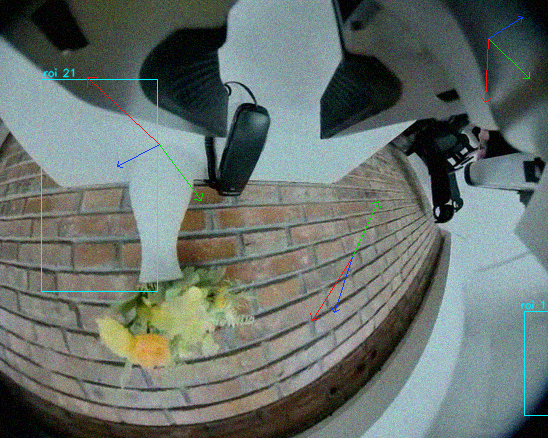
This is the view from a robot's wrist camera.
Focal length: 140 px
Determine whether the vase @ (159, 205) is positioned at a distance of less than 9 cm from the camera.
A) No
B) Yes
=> A)
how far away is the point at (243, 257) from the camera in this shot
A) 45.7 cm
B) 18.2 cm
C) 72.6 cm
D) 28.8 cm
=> D)
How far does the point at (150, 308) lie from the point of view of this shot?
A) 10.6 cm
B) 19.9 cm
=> A)
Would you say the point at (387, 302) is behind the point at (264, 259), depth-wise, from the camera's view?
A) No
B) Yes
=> B)
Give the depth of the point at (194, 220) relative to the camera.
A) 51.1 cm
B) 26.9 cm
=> B)
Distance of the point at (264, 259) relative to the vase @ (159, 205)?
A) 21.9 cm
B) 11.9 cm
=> A)
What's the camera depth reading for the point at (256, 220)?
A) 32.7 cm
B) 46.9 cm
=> A)
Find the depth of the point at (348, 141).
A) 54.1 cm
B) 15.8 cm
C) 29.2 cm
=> C)
